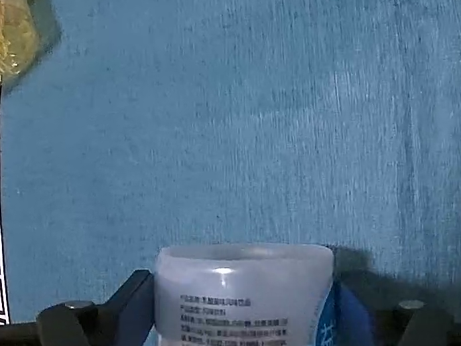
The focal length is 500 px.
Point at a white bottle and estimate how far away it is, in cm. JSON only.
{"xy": [244, 327], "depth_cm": 11.4}
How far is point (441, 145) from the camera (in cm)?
15.4
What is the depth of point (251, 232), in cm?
18.7
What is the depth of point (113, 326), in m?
0.102
